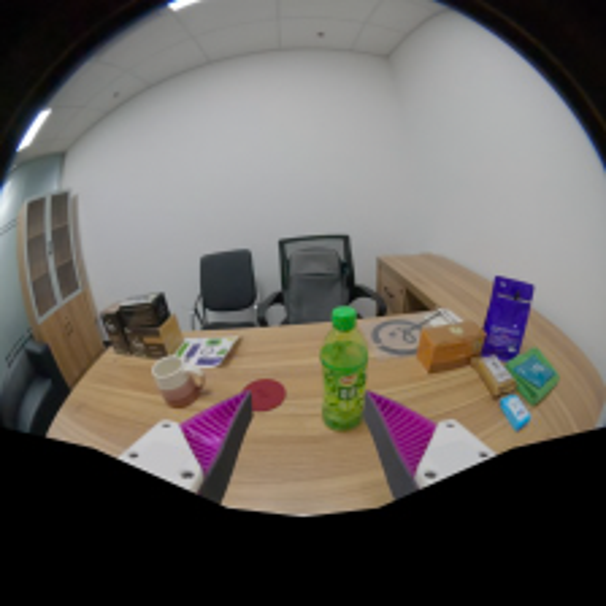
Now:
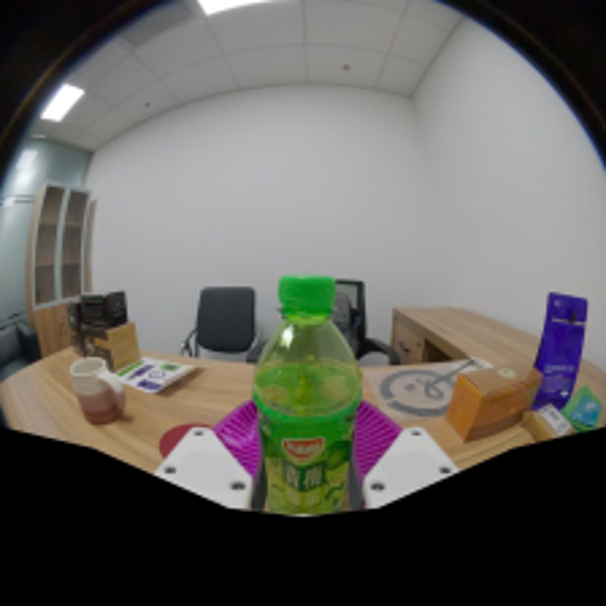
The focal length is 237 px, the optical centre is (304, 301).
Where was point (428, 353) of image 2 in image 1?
[409, 298]
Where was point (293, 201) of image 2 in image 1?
[275, 163]
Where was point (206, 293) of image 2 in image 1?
[206, 260]
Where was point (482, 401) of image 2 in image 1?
[435, 349]
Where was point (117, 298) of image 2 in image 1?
[159, 300]
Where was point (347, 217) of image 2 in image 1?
[328, 174]
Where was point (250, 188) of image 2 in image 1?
[232, 155]
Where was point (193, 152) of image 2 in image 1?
[170, 129]
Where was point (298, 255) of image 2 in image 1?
[286, 213]
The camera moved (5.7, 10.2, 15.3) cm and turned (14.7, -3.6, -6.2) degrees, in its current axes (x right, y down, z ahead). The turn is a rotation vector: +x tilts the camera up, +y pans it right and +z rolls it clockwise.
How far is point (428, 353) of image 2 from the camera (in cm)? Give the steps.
In image 1: (409, 298)
Lens distortion: too large to triangulate
Estimated depth ≈ 79.2 cm
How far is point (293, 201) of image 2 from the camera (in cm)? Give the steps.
In image 1: (275, 163)
Lens distortion: too large to triangulate
Estimated depth ≈ 151.5 cm
